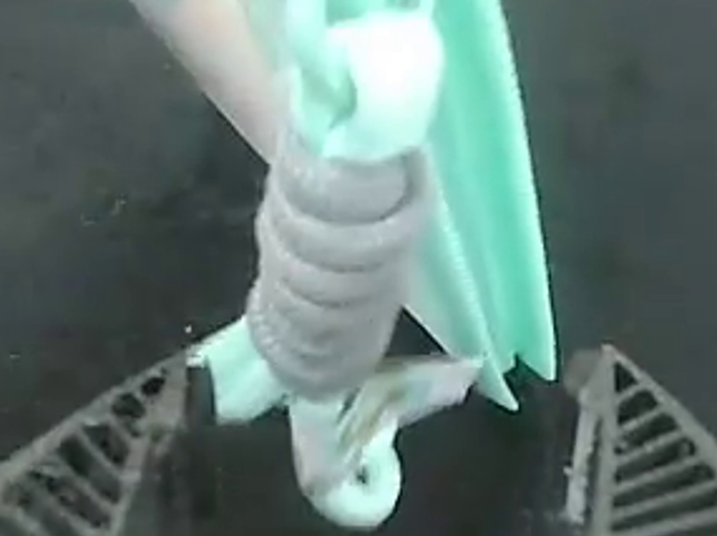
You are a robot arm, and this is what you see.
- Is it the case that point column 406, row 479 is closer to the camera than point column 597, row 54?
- Yep
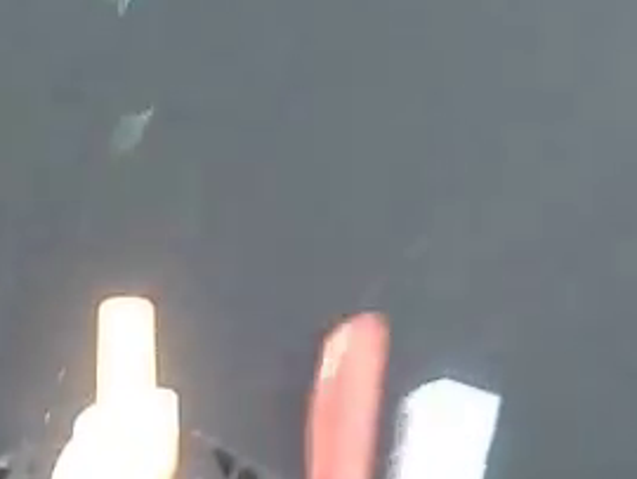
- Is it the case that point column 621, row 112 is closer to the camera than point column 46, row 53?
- Nope
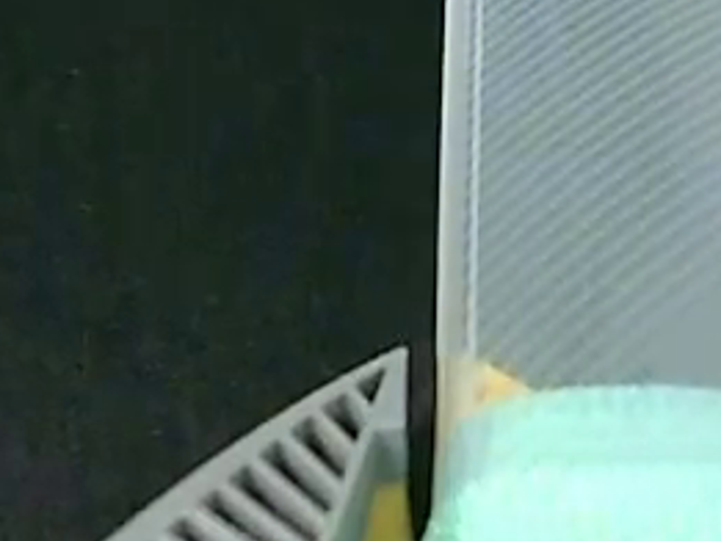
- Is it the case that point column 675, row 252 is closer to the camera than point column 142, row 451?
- Yep
